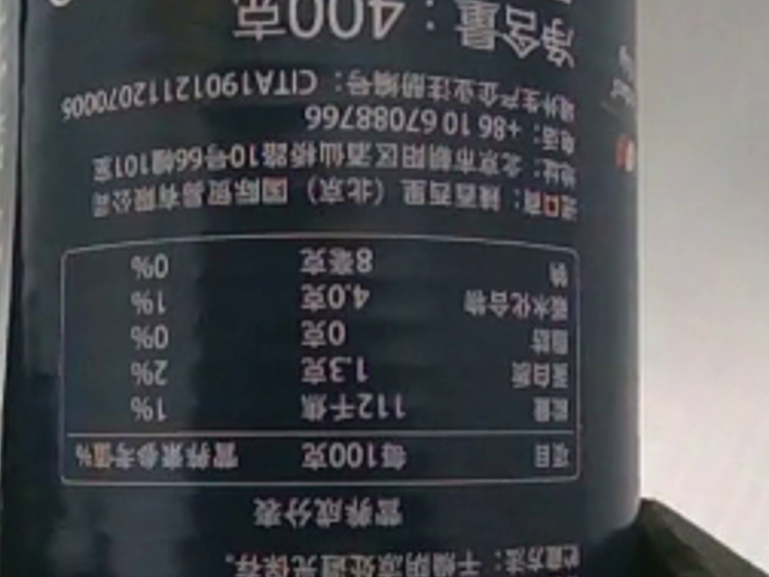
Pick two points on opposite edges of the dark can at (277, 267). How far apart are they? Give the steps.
Actual size ~ 6.3 cm
Edge pixels: (4, 267), (636, 267)
Apparent size = 636 - 4 = 632 px
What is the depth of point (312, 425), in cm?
10.1
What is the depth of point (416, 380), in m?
0.10
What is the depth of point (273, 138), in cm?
10.2
